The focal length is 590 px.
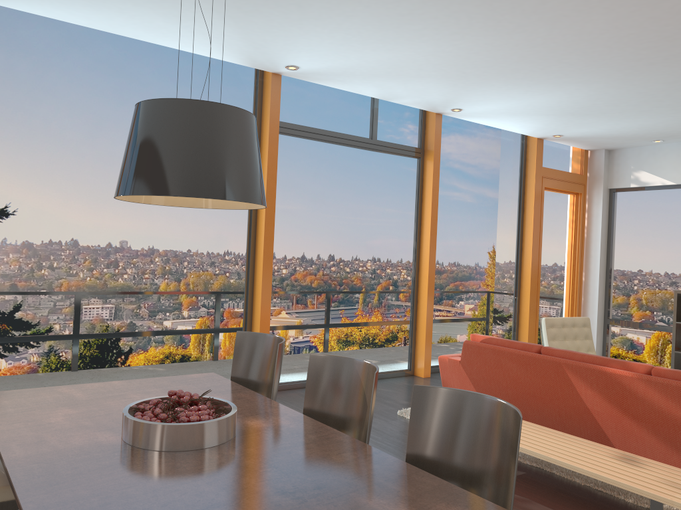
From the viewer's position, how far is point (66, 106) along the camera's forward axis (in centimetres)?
481

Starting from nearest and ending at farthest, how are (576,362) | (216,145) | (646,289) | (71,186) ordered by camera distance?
(216,145), (576,362), (71,186), (646,289)

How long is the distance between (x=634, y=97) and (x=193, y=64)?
4377mm

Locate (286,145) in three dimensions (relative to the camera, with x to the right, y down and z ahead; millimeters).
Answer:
(-554, -1066, 6029)

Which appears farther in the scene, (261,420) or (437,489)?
(261,420)

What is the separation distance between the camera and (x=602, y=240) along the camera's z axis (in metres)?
8.73

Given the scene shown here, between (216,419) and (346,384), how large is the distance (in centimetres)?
69

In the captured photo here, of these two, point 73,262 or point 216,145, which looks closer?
point 216,145

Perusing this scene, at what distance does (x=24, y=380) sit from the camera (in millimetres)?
4684

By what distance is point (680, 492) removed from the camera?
9.33 feet

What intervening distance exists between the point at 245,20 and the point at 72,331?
2.86 metres

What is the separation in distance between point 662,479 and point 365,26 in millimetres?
3504

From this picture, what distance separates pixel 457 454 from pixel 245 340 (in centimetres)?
159

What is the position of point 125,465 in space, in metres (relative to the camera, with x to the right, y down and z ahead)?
(-0.70, 0.70, 1.92)

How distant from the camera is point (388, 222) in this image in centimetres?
685

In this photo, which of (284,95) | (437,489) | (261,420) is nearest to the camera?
(437,489)

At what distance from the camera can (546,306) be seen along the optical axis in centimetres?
853

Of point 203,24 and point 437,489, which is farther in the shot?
point 203,24

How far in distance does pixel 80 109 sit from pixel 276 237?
7.02 feet

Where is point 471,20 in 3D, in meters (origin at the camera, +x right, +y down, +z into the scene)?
(0.94, -1.65, 4.22)

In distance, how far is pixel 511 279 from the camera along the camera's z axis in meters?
8.19

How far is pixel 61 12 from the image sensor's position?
4.44 m

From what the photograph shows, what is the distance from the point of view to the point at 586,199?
29.5 ft
